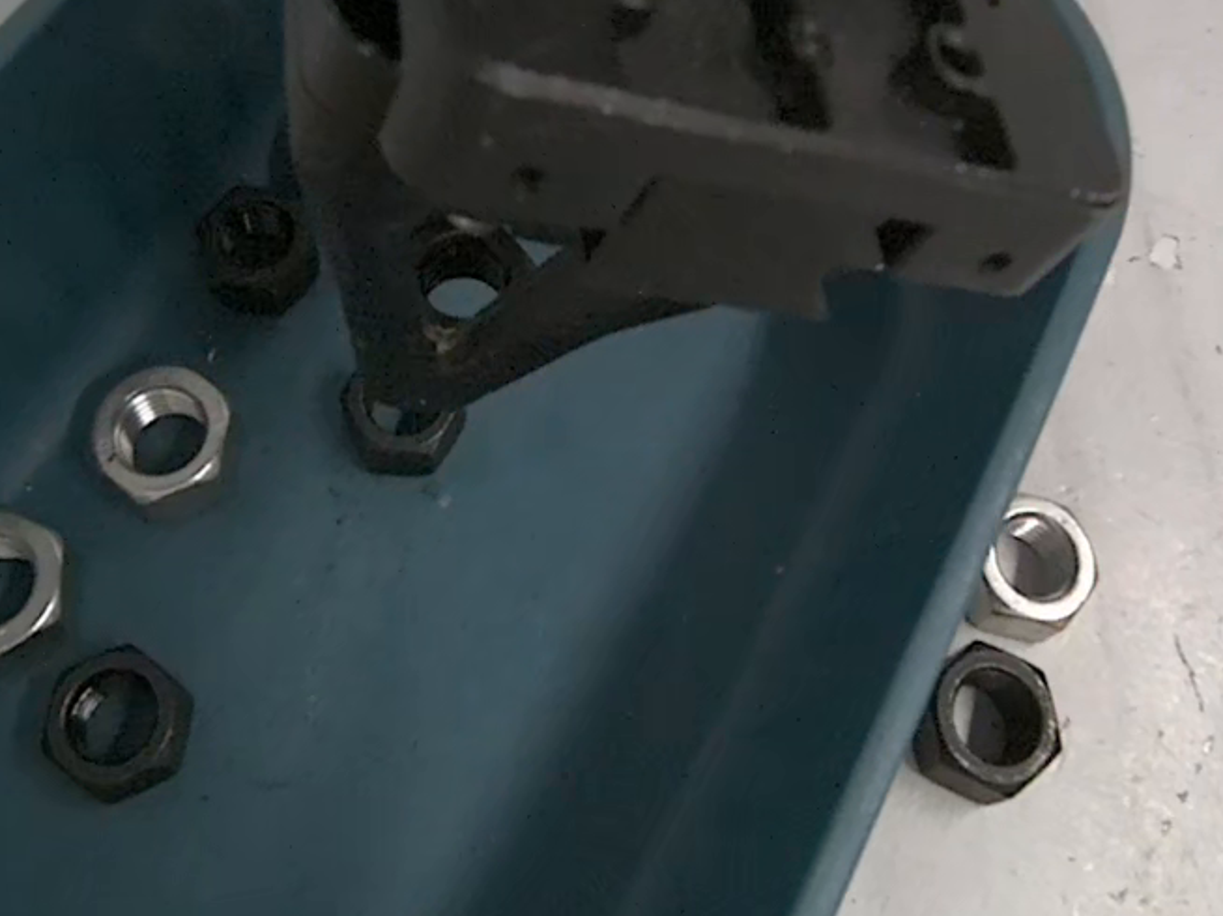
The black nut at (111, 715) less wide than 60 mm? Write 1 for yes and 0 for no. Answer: 1
